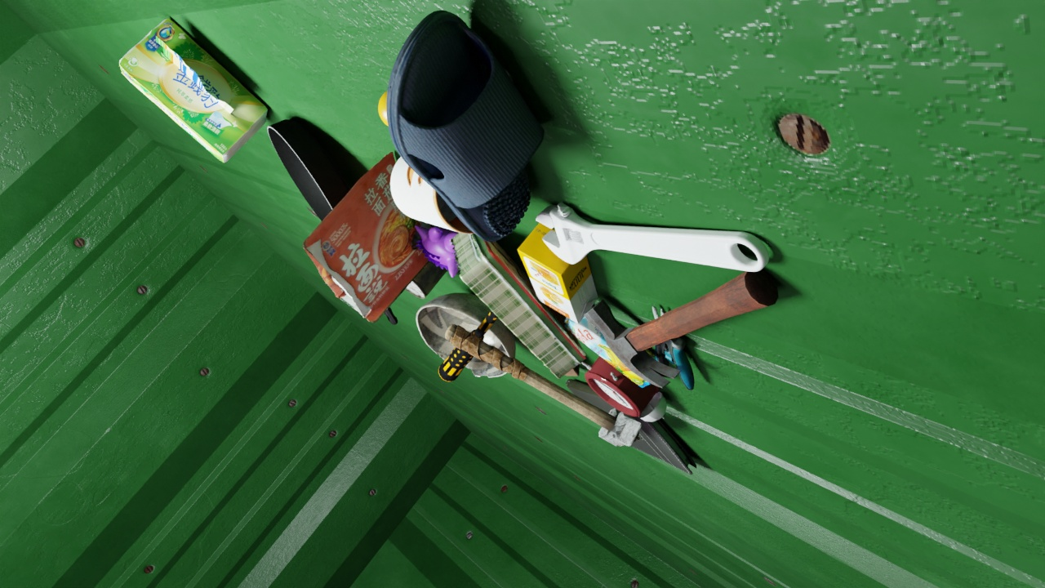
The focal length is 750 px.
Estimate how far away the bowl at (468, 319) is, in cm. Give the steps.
Edge pixels: (431, 300), (504, 373)
Real size ~ 17.2 cm
Apparent size = sqrt((504 - 431)**2 + (373 - 300)**2) = 103 px
Distance = focal length * real size / apparent size = 750 * 17.2 / 103 = 125.2 cm
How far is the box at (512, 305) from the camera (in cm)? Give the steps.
Edge pixels: (455, 235), (577, 373)
Real size ~ 22.8 cm
Apparent size = sqrt((577 - 455)**2 + (373 - 235)**2) = 184 px
Distance = focal length * real size / apparent size = 750 * 22.8 / 184 = 92.9 cm
